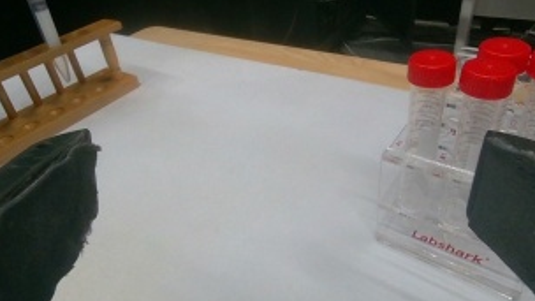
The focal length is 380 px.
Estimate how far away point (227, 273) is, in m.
0.244
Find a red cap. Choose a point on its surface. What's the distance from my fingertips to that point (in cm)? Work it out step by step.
Where the fingertips would meet: pixel (272, 144), depth ≈ 11.2 cm
Red cap: pixel (430, 74), depth ≈ 17.4 cm
Forward = object depth - fingertip depth = 17.4 - 11.2 = 6.2 cm
Right of the fingertips ≈ 7.7 cm
Down from the fingertips ≈ -2.8 cm
Total distance = √(forward² + right² + down²) = √(6.2² + 7.7² + (-2.8)²) = 10.3 cm
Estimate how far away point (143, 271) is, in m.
0.253
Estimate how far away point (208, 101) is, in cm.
43.4
